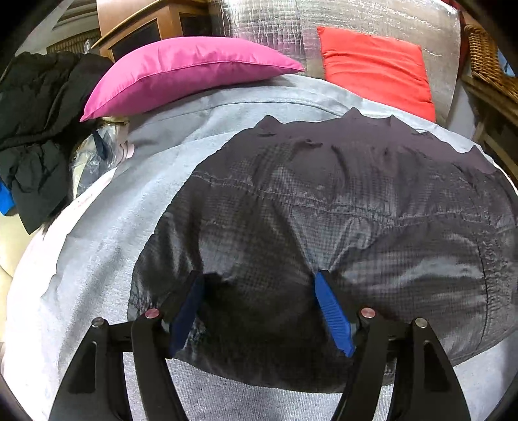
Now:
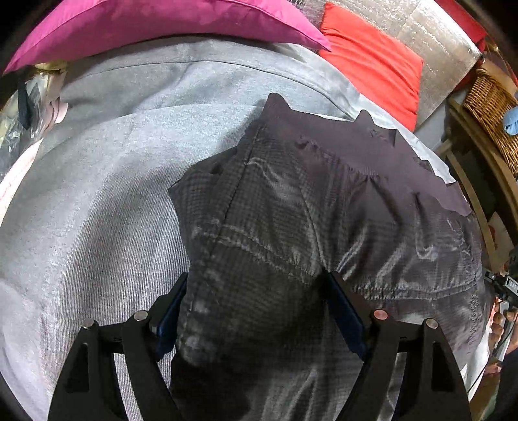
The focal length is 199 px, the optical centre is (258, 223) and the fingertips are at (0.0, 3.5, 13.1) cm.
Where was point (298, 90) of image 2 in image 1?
[290, 108]
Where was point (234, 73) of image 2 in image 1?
[240, 109]
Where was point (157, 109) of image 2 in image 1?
[193, 141]
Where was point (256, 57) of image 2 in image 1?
[254, 94]
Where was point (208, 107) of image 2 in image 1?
[225, 135]
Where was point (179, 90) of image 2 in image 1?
[206, 128]
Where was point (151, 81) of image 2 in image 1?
[189, 125]
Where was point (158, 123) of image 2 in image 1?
[194, 149]
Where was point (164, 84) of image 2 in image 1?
[198, 125]
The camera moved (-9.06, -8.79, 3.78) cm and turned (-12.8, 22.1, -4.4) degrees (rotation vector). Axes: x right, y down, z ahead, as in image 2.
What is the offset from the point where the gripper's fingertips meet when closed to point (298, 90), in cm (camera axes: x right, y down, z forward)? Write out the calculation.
In image 1: (290, 108)
Lens distortion: noticeable, but triangulation still works here
Corrected for the turn = (290, 108) rotated by (12.8, -22.1, 4.4) degrees = (223, 38)
Shift in x = 223 - 298 = -75 px
Pixels from centre = 223 - 258 = -35 px
Depth = (focal length * move right - pixels from centre * move ahead) / shift = (199 * (-9.06) - (-35) * 3.78) / (-75) = (-1802.94 - (-132.3)) / (-75) = -1670.64 / (-75) = 22.3 cm
Right of the camera: about 5.5 cm
Down from the camera: about -18.0 cm
Offset = (right, down, depth) - fingertips = (5.5, -18.0, 22.3) - (0.0, 3.5, 13.1) = (5.5, -21.5, 9.2) cm
Between the fingers? no
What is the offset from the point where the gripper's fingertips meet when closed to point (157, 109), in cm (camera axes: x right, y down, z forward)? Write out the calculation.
In image 1: (193, 141)
Lens distortion: too large to triangulate
Estimated depth: about 17.1 cm
Right of the camera: about -11.0 cm
Down from the camera: about -12.3 cm
Offset = (right, down, depth) - fingertips = (-11.0, -12.3, 17.1) - (0.0, 3.5, 13.1) = (-11.0, -15.8, 4.0) cm
Between the fingers? no
